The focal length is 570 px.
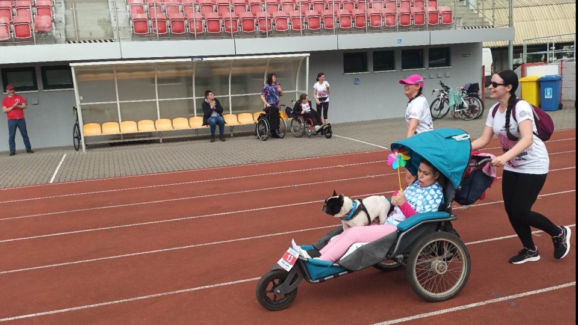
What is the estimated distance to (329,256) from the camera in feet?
16.6

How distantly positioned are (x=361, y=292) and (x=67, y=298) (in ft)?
9.90

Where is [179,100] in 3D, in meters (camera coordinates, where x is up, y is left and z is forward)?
(2.14, 3.75, 19.41)

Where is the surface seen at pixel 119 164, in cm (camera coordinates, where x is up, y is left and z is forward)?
(-5, 437, 1459)

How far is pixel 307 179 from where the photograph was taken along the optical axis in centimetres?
1145

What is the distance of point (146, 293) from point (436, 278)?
2931 mm

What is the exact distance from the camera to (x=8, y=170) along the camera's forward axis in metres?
14.5

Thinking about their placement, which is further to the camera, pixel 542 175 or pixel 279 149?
pixel 279 149

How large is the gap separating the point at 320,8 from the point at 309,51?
3.13 metres

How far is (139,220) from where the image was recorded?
29.4 ft

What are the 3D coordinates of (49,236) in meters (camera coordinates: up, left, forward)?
(-1.09, 3.53, 8.32)

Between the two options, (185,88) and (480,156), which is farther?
(185,88)

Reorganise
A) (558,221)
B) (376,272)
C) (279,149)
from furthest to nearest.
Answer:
1. (279,149)
2. (558,221)
3. (376,272)

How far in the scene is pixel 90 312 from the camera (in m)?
5.47

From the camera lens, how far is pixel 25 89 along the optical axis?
18.6 m

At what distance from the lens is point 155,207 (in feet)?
32.1

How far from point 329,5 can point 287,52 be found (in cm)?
408

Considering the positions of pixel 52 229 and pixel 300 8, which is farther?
pixel 300 8

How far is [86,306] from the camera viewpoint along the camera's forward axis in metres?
5.60

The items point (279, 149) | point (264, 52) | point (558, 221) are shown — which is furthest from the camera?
point (264, 52)

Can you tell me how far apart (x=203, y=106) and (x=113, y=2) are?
18.6 feet

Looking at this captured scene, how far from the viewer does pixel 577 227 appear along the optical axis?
4973mm

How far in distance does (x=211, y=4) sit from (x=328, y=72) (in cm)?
516
